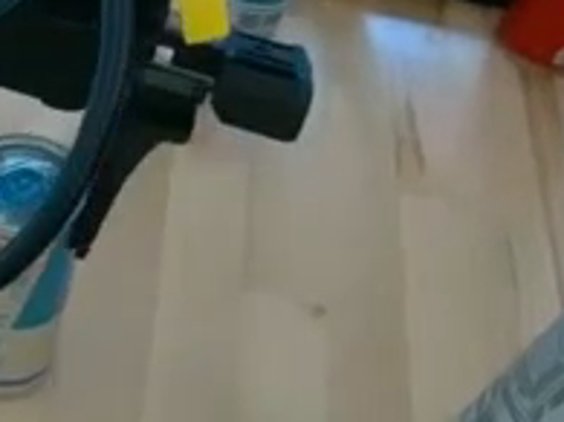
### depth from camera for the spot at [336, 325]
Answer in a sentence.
In this image, the depth of the spot at [336, 325] is roughly 53.2 centimetres.

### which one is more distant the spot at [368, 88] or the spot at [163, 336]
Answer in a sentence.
Of the spot at [368, 88] and the spot at [163, 336], the more distant from the viewpoint is the spot at [368, 88].

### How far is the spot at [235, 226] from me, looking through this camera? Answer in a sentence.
From the viewpoint of this photo, the spot at [235, 226] is 55.6 centimetres away.

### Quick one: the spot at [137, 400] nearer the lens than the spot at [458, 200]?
yes

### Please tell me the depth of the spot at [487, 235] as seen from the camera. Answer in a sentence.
The camera's distance to the spot at [487, 235] comes out to 61.2 centimetres.

